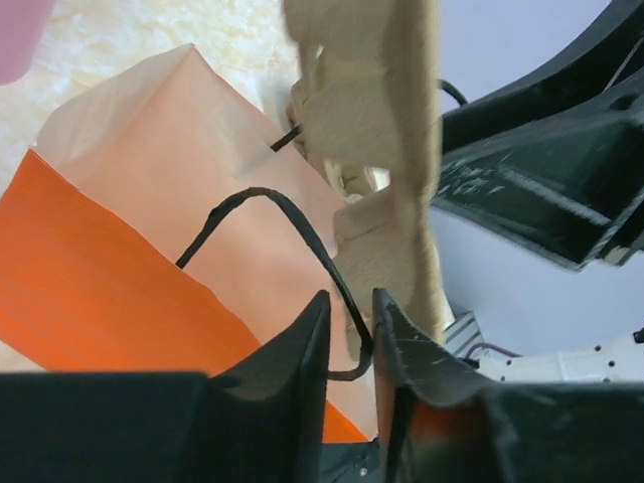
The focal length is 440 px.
Operator: Distance between the spot at pixel (316, 107) and the spot at pixel (143, 297) please
In cm, please.
Robot: 14.1 cm.
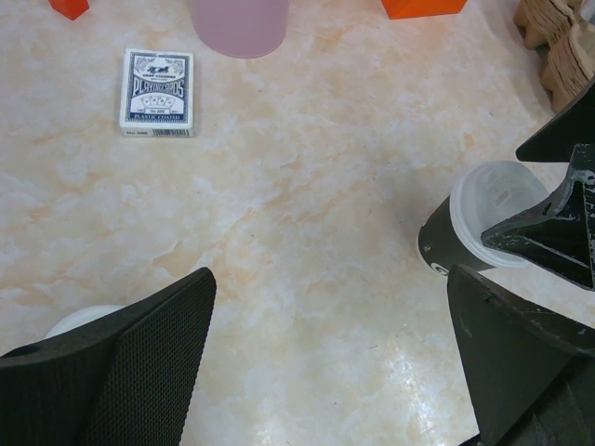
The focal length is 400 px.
Operator: Distance between the spot at pixel (48, 190) and the spot at pixel (37, 355) please
In cm, please.
Robot: 34.7 cm.
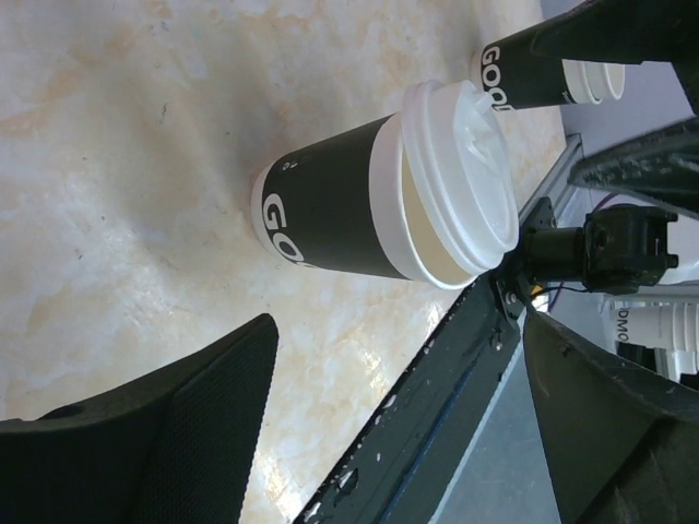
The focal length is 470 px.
Operator: Distance between the spot at pixel (15, 271) and the spot at pixel (465, 239) please
In cm, please.
Robot: 16.9 cm.
